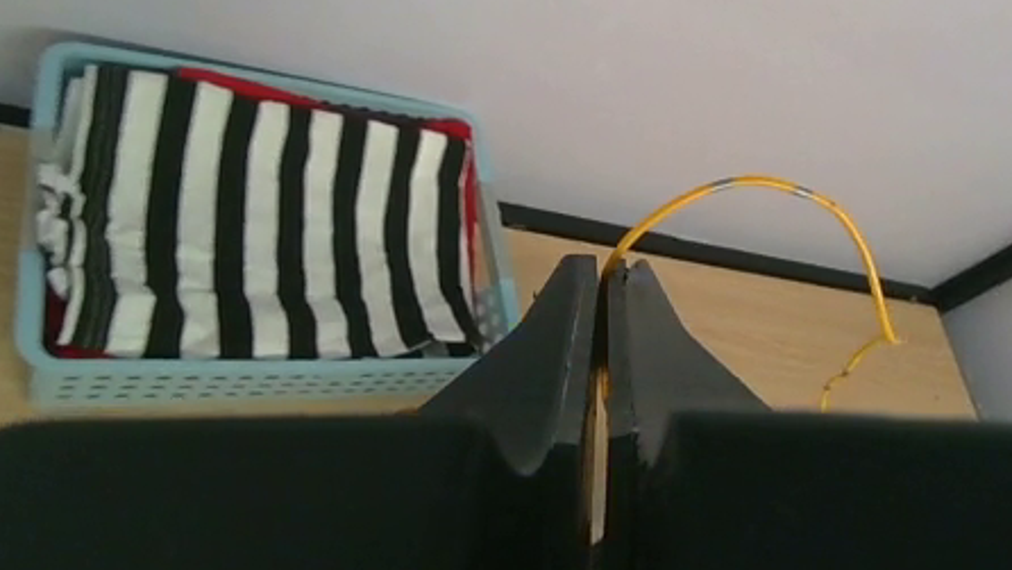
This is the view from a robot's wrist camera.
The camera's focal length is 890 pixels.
The black-and-white striped cloth length? I need it in centimeters. Return JSON.
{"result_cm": 26.9}
Let me know the depth of the light blue basket. I need it in centimeters. Return JSON.
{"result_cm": 46.4}
What's the straight distance from the black-and-white striped cloth at (218, 223) over to the light blue basket at (62, 382)? I need it in centimeters. Return JSON.
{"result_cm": 12.5}
